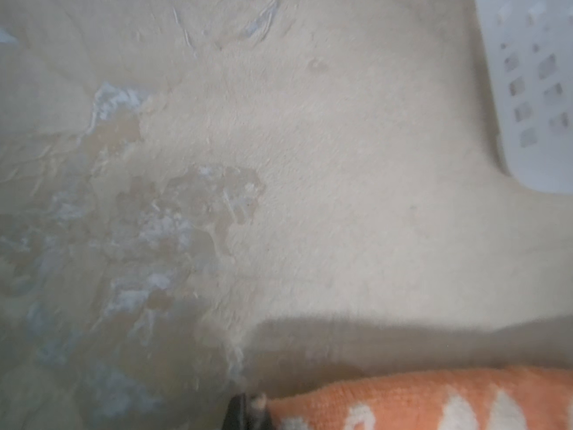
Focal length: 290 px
depth at the spot at pixel column 347, row 368 ... 12.3 cm
camera range to the spot at pixel column 274, row 396 ... 11.3 cm
distance from the spot at pixel column 5, row 196 to the spot at pixel column 49, row 367 ... 5.8 cm
estimated 3D distance, the spot at pixel column 274, row 396 to the spot at pixel column 391, row 284 ... 6.5 cm
